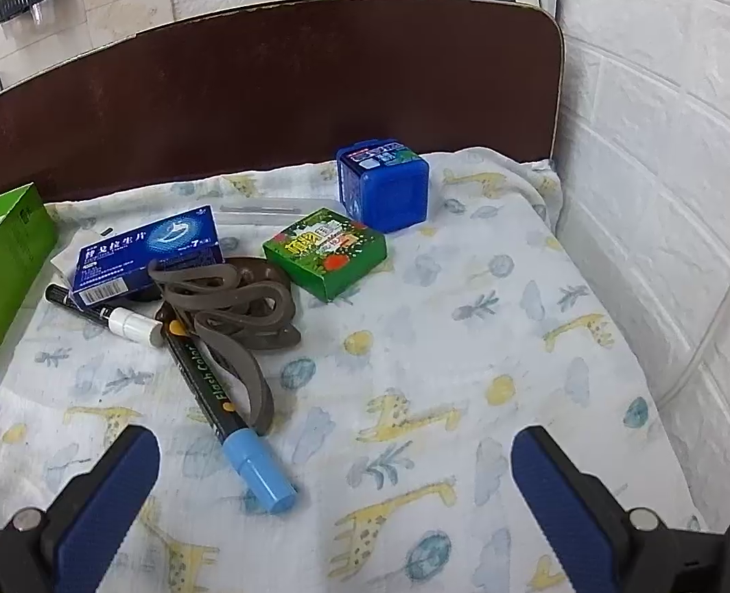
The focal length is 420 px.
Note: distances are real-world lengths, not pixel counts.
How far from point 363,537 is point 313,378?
0.090 metres

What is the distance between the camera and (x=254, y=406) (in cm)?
18.8

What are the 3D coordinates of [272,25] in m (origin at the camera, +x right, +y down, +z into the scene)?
(-0.068, -0.209, 0.268)

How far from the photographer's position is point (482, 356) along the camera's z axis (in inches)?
8.89

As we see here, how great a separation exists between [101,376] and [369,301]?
176 mm

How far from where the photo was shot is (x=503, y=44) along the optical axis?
29.1cm

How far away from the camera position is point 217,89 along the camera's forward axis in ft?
0.974

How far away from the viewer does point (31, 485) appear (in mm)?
161

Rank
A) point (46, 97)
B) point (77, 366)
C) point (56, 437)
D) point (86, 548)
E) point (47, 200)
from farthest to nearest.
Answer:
1. point (47, 200)
2. point (46, 97)
3. point (77, 366)
4. point (56, 437)
5. point (86, 548)

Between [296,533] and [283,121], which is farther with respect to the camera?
[283,121]

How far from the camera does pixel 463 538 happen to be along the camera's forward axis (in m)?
0.154

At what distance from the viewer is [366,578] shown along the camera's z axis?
0.468ft

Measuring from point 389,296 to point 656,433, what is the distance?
18.2 centimetres

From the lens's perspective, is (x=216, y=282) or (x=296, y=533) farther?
(x=216, y=282)

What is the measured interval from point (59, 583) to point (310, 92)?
34.0cm

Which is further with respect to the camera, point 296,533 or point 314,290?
point 314,290

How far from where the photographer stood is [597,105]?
1.006ft

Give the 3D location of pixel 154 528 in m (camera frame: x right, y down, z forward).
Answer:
(-0.096, 0.107, 0.155)

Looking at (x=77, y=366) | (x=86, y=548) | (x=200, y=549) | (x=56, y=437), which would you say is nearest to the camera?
(x=86, y=548)

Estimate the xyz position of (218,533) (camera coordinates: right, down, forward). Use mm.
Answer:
(-64, 105, 156)

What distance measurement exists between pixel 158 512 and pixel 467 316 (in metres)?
0.202

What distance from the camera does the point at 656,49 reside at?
0.699 feet

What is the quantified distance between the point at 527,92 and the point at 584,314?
8.06 inches
